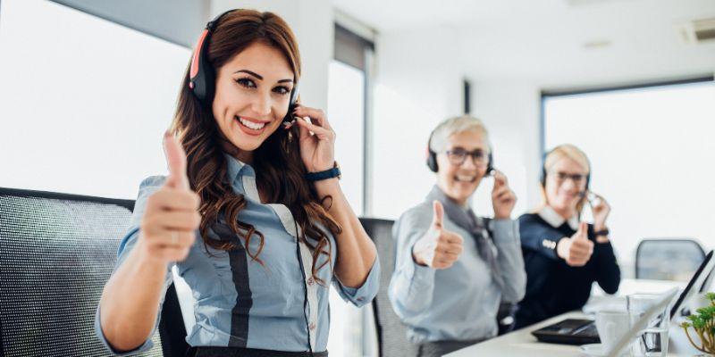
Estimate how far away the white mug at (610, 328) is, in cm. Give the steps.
Edge pixels: (606, 310), (606, 352)
True size: about 8.9 cm
Size in the image = 352 - 310 = 42 px
Focal length: about 650 px
Depth = focal length * true size / size in the image = 650 * 8.9 / 42 = 137.7 cm
